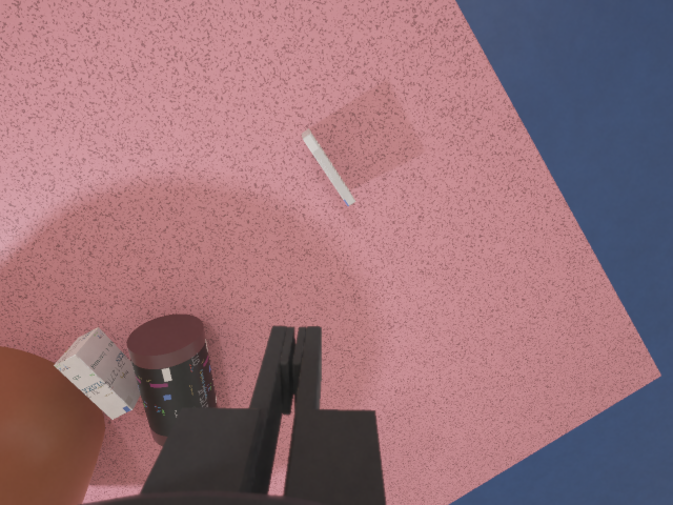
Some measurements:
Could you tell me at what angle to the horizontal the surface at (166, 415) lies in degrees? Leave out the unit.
4
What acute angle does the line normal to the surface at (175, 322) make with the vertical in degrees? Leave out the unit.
90
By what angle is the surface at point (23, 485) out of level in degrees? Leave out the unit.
84
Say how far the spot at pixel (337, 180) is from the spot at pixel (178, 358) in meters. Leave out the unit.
0.216
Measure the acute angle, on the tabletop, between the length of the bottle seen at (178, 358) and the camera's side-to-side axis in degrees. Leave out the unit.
90
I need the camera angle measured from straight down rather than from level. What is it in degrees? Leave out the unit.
24
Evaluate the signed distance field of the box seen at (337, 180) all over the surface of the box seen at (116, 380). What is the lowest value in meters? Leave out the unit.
0.288
